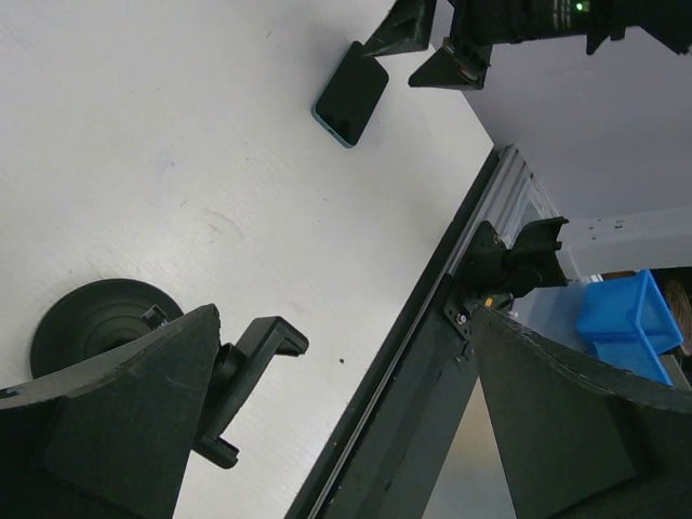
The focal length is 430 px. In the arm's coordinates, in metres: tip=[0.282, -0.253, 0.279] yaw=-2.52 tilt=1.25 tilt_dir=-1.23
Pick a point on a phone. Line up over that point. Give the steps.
Phone: pixel (344, 107)
Where the gripper would land: (141, 351)
Error right in the image ≈ 0.195 m
Error up in the image ≈ 0.305 m
Image right, in the arm's axes = (cos(yaw), sin(yaw)) = (cos(-2.52), sin(-2.52)) = (-0.813, -0.582)
Image up, in the arm's axes = (-sin(yaw), cos(yaw)) = (0.582, -0.813)
Move = error right × image right + error up × image up = 0.195 × (-0.813, -0.582) + 0.305 × (0.582, -0.813) = (0.019, -0.361) m
New position = tip + move = (0.282, -0.253) + (0.019, -0.361) = (0.301, -0.614) m
Distance to move = √(0.019² + (-0.361)²) = 0.361 m
Already lined up (within 0.02 m)? 0.361 ≥ 0.02, so no
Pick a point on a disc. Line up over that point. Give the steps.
Disc: pixel (97, 318)
Where the gripper would land: (141, 351)
Error right in the image ≈ -0.036 m
Error up in the image ≈ 0.021 m
Image right, in the arm's axes = (cos(yaw), sin(yaw)) = (cos(-2.52), sin(-2.52)) = (-0.813, -0.582)
Image up, in the arm's axes = (-sin(yaw), cos(yaw)) = (0.582, -0.813)
Move = error right × image right + error up × image up = -0.036 × (-0.813, -0.582) + 0.021 × (0.582, -0.813) = (0.041, 0.004) m
New position = tip + move = (0.282, -0.253) + (0.041, 0.004) = (0.323, -0.249) m
Distance to move = √(0.041² + 0.004²) = 0.041 m
Already lined up (within 0.02 m)? 0.041 ≥ 0.02, so no
